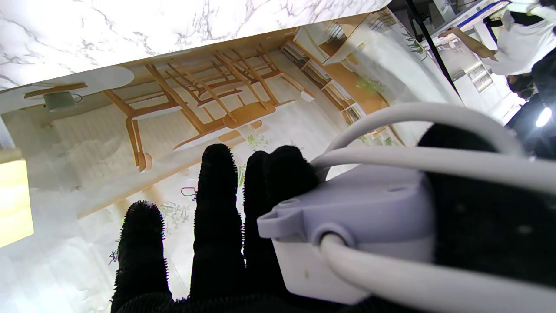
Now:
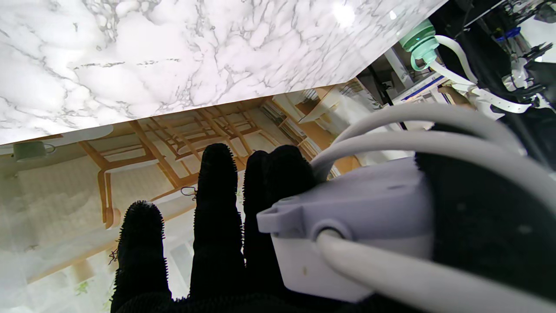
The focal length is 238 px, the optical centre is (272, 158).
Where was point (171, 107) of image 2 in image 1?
[189, 40]
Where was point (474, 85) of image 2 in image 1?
[535, 3]
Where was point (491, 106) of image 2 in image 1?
[553, 28]
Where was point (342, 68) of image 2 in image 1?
out of view
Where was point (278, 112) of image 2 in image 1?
[300, 54]
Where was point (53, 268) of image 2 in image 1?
[98, 205]
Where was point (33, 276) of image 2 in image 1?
[82, 212]
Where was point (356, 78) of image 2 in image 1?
[388, 8]
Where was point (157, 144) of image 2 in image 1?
[178, 91]
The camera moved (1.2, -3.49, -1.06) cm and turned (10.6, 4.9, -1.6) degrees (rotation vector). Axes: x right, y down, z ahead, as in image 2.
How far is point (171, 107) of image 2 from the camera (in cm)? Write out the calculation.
Match in image 1: (189, 40)
Lens distortion: small
Without the rotation = (189, 40) rotated by (-10.6, -4.9, 1.6) degrees = (175, 86)
Shift in y = 86 - 107 = -21 px
Pixels from centre = 86 - 158 = -72 px
Depth = (focal length · move down - pixels from centre · move ahead) / shift = (238 · (-3.49) - (-72) · (-1.06)) / (-21) = (-830.62 - 76.32) / (-21) = -906.94 / (-21) = 43.2 cm
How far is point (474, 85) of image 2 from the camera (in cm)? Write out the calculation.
Match in image 1: (535, 3)
Lens distortion: too large to triangulate
Depth by eye ≈ 72.3 cm
